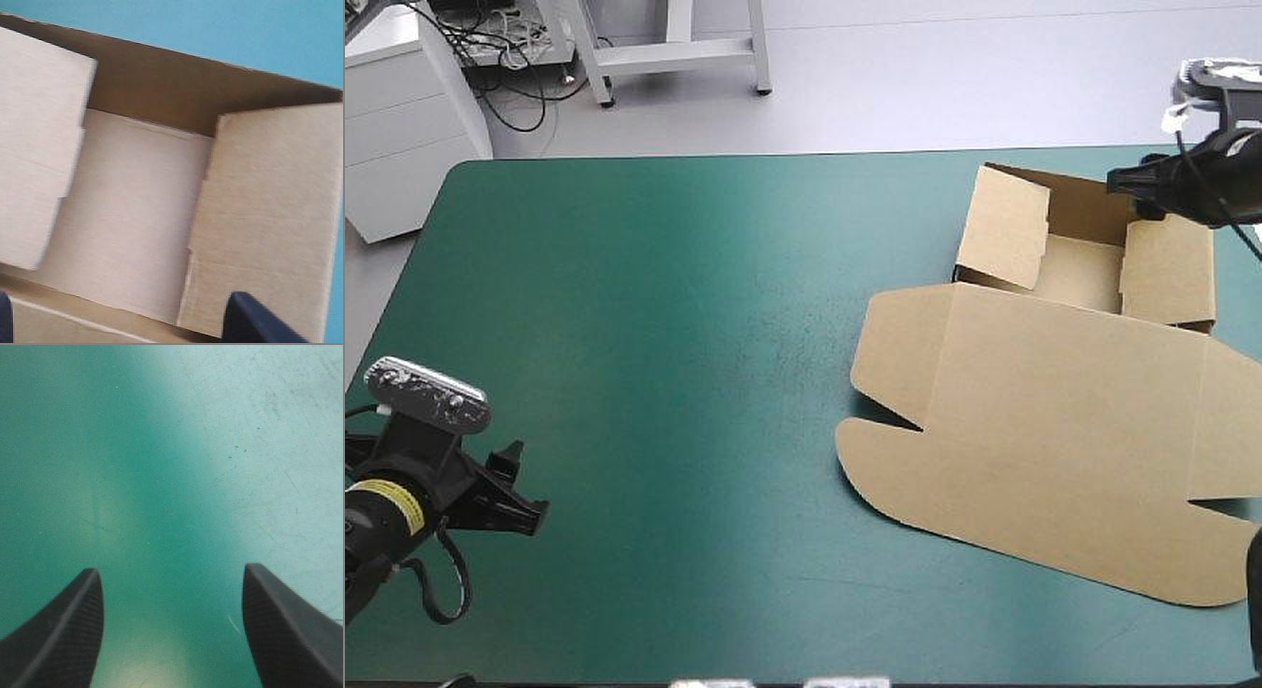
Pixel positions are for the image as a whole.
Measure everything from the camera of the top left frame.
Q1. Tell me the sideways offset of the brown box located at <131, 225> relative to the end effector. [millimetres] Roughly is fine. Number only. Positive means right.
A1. 16

